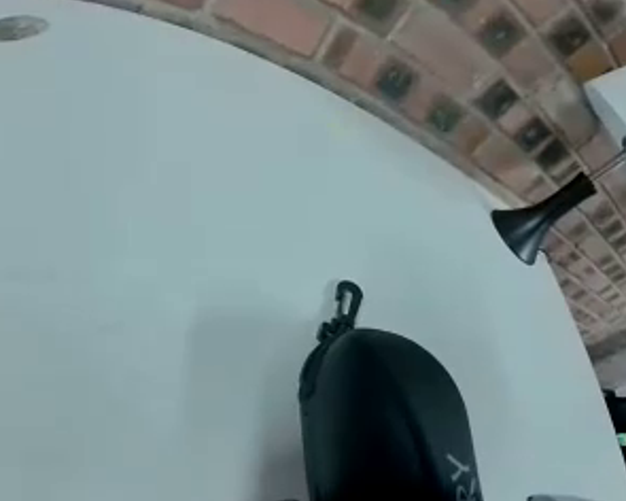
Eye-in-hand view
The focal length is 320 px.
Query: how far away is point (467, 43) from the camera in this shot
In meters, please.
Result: Estimated at 0.319 m.
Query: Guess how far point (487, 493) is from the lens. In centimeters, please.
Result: Around 13.2 cm.
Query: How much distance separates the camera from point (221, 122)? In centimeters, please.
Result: Looks like 24.2 cm.
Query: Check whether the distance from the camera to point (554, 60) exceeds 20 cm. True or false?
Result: True.
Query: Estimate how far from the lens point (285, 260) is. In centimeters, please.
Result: I'd estimate 18.5 cm.
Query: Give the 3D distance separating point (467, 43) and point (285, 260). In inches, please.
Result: I'd say 12.9 in.
